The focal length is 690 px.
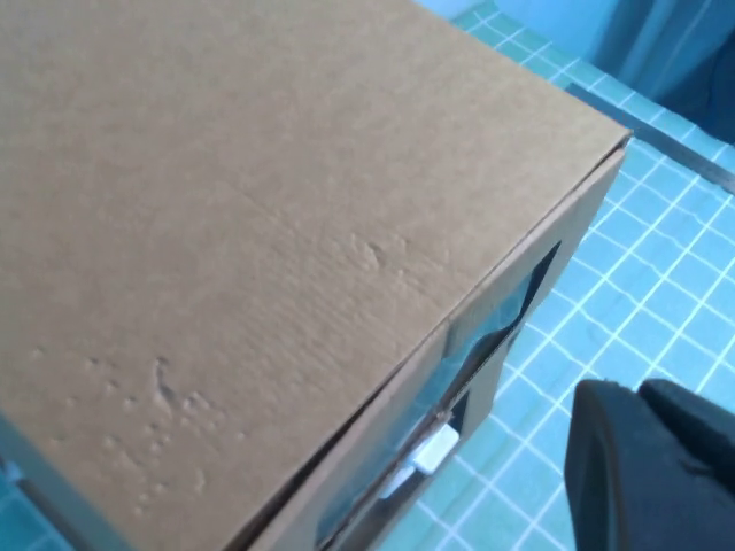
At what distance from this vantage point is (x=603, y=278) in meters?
0.626

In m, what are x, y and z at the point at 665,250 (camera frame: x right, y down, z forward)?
(0.284, -0.032, 0.652)

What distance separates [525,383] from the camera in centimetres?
55.8

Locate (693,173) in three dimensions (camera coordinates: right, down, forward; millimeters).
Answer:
(339, -114, 715)

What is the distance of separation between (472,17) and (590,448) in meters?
0.804

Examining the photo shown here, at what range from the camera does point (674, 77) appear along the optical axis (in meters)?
0.797

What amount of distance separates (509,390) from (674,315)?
0.177 meters

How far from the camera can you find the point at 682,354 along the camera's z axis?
59.0 centimetres

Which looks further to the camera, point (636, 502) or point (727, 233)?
point (727, 233)

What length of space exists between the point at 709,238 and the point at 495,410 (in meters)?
0.296

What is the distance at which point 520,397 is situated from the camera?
55.0cm

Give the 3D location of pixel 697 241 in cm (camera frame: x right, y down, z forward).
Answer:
(31.9, -4.1, 66.3)

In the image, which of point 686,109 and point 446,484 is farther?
point 686,109

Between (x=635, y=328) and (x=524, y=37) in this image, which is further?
(x=524, y=37)

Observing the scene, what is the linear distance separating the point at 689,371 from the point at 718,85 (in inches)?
14.57

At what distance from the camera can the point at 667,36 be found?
0.795 m

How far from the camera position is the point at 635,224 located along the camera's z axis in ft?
2.186

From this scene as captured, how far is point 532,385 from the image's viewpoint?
1.829 ft

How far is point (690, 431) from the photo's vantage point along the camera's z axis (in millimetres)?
96

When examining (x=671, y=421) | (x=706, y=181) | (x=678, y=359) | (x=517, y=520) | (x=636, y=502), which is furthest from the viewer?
(x=706, y=181)

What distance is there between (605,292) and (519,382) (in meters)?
0.129

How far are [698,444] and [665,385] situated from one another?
0.80 inches

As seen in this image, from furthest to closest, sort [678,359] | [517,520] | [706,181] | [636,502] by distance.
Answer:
[706,181]
[678,359]
[517,520]
[636,502]
